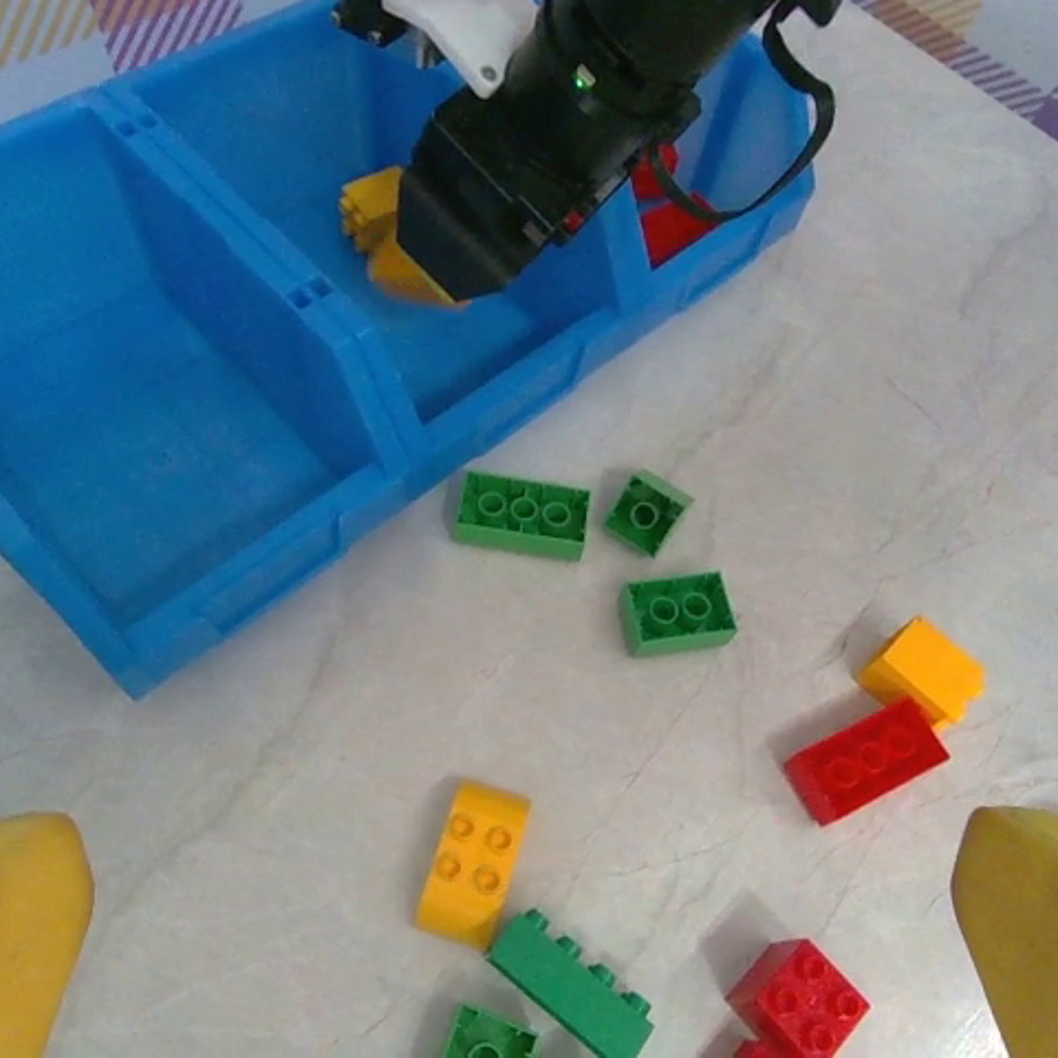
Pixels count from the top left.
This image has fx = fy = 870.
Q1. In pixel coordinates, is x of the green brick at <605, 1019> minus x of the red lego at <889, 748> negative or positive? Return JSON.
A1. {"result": "negative"}

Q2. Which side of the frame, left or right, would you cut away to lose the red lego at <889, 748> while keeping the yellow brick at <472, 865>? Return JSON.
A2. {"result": "right"}

